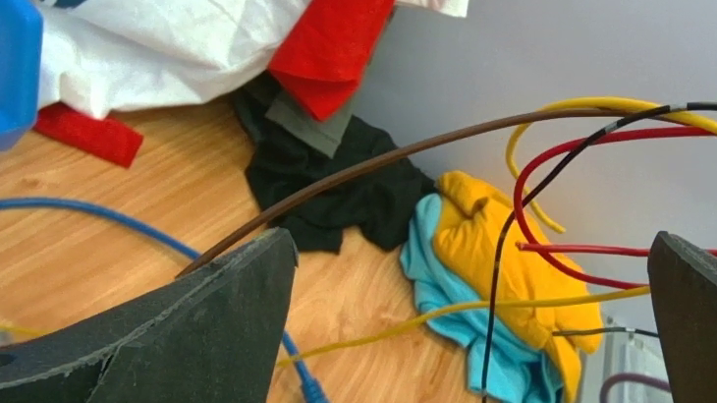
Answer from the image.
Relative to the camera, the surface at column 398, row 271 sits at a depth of 56.5 centimetres.
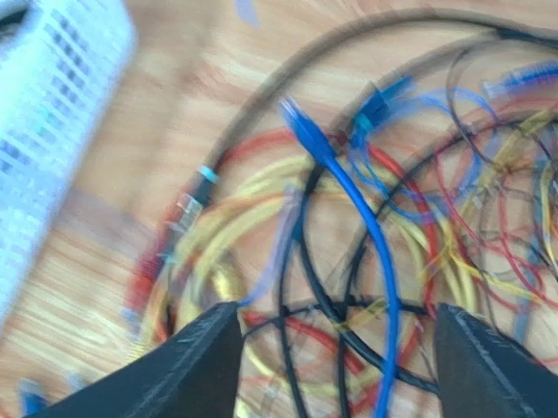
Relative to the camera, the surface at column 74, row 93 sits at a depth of 42.8 centimetres.
